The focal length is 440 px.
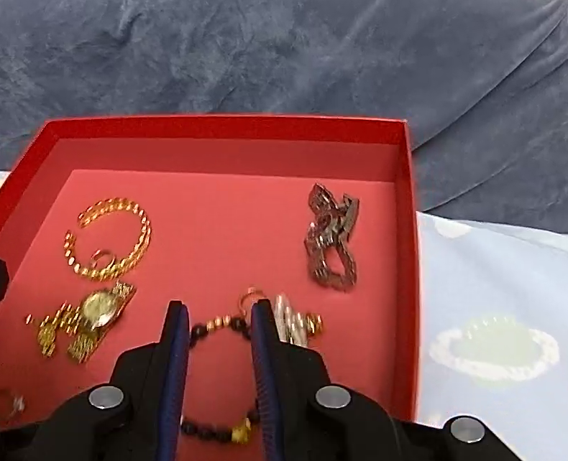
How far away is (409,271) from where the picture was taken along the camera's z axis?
197 millimetres

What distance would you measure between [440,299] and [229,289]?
113mm

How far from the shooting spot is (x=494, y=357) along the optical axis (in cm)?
20.0

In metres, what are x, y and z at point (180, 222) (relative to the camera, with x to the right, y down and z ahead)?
(-0.064, -0.005, 0.269)

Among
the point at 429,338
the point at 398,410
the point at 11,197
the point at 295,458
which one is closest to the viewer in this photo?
the point at 295,458

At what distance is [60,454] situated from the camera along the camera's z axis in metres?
0.060

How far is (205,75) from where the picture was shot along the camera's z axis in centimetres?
65.5

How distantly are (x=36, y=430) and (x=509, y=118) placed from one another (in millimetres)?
678

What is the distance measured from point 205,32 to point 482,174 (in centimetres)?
47.5

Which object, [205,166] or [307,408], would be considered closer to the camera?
[307,408]

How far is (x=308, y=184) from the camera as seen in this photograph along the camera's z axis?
0.277 metres

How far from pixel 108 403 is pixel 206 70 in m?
0.646

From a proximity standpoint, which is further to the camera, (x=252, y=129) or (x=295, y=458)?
(x=252, y=129)

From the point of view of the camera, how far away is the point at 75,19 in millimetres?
626

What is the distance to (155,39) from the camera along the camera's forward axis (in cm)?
63.0

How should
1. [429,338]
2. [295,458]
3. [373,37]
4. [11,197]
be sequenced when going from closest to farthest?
[295,458] < [429,338] < [11,197] < [373,37]

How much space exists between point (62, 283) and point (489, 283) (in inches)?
9.79

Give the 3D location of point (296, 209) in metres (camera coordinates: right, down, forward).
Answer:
(0.008, -0.013, 0.268)

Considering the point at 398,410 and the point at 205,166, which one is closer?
the point at 398,410

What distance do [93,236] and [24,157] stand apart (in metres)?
0.071

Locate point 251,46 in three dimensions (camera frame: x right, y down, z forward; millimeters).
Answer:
(-43, -271, 612)

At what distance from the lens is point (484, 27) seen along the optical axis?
52.5 cm

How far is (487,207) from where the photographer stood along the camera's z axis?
26.01 inches
